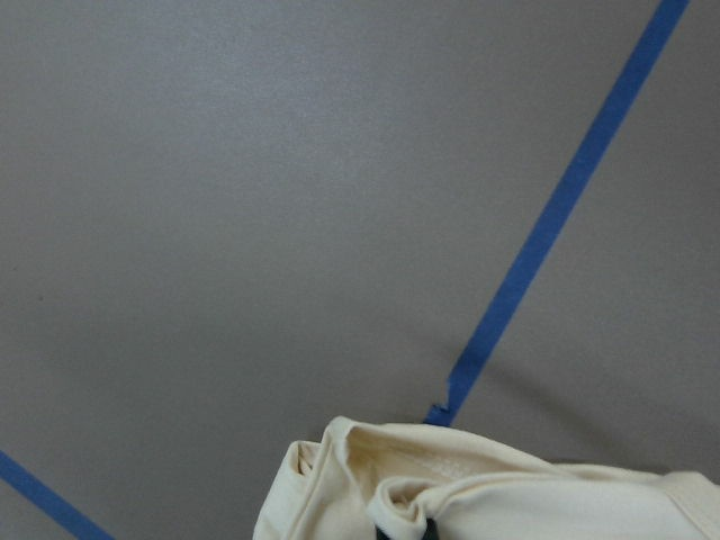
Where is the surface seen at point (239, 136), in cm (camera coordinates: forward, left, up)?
(23.9, 5.6, 6.0)

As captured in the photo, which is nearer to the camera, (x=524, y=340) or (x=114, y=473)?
(x=524, y=340)

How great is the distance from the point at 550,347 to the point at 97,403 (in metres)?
0.201

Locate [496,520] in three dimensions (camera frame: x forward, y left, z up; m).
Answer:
(0.178, -0.046, -0.086)

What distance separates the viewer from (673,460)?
0.194 metres

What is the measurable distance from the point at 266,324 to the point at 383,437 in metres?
0.071

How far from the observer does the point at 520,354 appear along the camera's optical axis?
0.207 meters

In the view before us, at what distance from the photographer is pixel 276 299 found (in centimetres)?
22.6

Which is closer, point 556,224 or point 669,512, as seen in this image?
point 669,512

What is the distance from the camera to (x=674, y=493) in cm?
18.0

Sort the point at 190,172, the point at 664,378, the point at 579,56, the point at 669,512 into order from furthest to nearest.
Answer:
the point at 190,172, the point at 579,56, the point at 664,378, the point at 669,512

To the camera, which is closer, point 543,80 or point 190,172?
point 543,80

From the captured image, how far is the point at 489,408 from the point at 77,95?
245mm

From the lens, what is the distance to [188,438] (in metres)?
0.226

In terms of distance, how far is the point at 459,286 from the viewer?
0.697 feet

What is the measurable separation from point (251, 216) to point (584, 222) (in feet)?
0.462

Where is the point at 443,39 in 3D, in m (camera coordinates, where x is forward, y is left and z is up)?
(0.230, -0.036, 0.101)

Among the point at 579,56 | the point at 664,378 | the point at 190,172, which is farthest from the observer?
the point at 190,172

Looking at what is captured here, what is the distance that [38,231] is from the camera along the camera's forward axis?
254 millimetres

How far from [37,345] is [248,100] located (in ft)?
0.503

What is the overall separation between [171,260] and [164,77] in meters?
0.090

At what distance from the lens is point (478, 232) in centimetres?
21.4

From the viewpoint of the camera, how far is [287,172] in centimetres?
23.2
